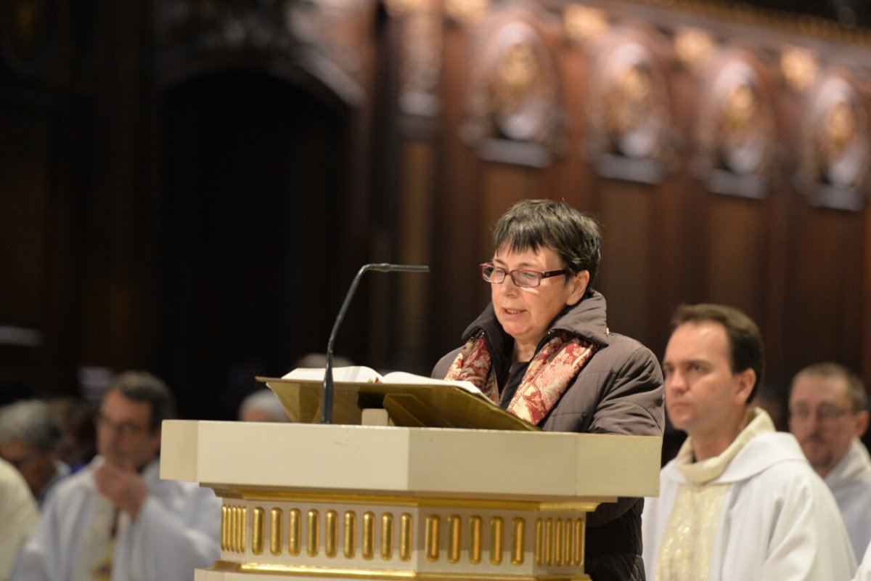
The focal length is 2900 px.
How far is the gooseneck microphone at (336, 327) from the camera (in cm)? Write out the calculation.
Opposite edges: (423, 265), (320, 423)
Physical span parallel to the image plane ≈ 32.3 cm
Span in pixels = √((423 - 320)² + (423 - 265)²) = 189 px
Distance from the camera = focal length · physical span / span in pixels = 2900 · 32.3 / 189 = 495.6 cm
